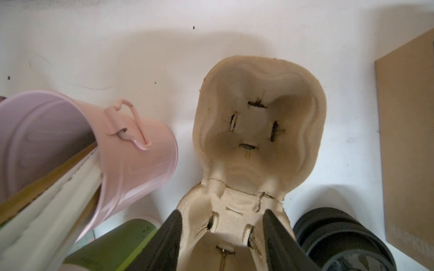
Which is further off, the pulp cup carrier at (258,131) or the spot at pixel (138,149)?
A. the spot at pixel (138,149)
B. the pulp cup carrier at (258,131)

B

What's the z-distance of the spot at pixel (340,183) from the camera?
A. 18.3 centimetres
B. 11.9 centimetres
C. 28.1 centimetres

A

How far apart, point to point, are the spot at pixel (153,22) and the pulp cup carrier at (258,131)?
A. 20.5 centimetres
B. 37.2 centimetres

A

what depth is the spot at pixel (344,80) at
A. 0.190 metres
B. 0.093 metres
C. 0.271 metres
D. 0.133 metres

A

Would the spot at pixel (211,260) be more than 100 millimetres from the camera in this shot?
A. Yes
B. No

A

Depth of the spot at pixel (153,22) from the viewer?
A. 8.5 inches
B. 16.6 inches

A

